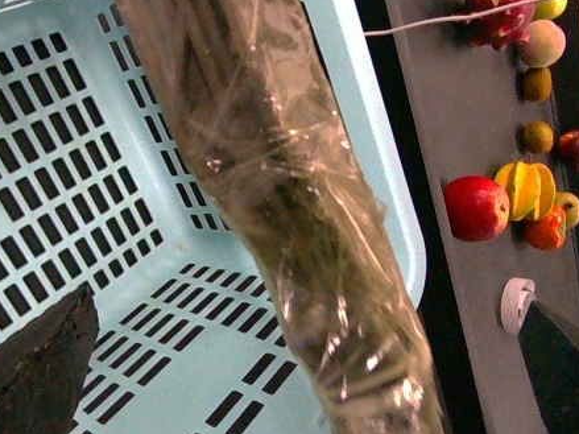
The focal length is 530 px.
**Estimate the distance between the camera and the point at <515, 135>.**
101.5 cm.

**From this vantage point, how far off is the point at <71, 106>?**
35.6 cm.

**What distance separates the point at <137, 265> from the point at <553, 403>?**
34.1 cm.

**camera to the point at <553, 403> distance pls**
9.3 cm.

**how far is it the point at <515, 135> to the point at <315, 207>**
105.0 cm.

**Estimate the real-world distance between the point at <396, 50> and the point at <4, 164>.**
40.2 cm.

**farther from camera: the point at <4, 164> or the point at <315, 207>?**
The point at <4, 164>.

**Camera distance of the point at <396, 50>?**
56.0 cm.

